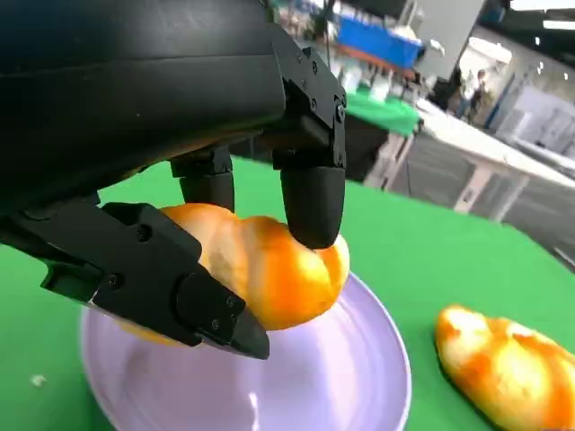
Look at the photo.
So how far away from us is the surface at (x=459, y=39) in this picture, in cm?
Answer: Roughly 115.1 centimeters
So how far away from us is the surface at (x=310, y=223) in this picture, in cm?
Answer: Roughly 13.3 centimeters
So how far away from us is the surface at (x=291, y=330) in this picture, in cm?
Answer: Roughly 24.1 centimeters
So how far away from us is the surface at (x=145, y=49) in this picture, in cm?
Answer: Roughly 6.1 centimeters
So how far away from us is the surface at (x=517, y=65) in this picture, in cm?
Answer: Roughly 473.2 centimeters
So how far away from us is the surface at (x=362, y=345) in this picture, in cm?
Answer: Roughly 24.6 centimeters
